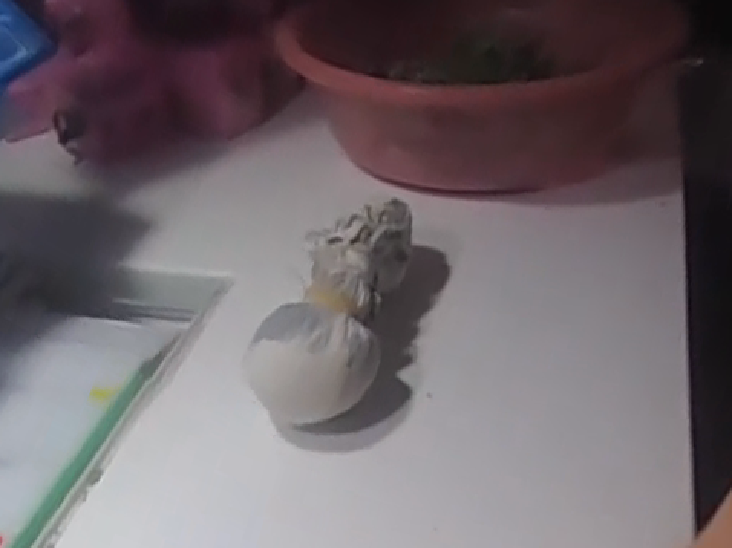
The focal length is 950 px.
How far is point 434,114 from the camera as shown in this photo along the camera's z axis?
0.567 metres

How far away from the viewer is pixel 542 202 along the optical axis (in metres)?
0.602

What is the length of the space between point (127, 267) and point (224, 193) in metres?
0.085

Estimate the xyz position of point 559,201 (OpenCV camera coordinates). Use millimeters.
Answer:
(121, -45, 603)

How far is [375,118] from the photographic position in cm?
58.9

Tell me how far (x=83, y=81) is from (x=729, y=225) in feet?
1.688

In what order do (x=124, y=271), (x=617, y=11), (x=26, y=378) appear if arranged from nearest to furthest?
(x=26, y=378) → (x=124, y=271) → (x=617, y=11)

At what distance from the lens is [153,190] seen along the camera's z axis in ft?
2.143

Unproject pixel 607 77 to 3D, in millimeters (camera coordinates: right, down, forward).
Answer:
(134, -109, 537)

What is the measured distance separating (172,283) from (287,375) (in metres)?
0.174

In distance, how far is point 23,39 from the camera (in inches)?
20.04

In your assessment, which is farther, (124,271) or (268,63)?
(268,63)

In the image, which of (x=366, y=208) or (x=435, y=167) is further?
(x=435, y=167)

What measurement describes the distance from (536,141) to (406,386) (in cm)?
19.3

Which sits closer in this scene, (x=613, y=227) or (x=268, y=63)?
(x=613, y=227)

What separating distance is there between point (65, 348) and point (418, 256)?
0.208 metres

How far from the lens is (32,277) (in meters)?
0.596

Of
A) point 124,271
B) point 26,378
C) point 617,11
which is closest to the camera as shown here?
point 26,378

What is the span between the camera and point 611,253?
0.594 metres

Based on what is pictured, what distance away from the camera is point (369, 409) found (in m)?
0.454

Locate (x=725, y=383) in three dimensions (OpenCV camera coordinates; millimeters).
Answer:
(335, 103, 895)

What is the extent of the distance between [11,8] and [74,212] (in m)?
0.159

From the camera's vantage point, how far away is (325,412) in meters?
0.429
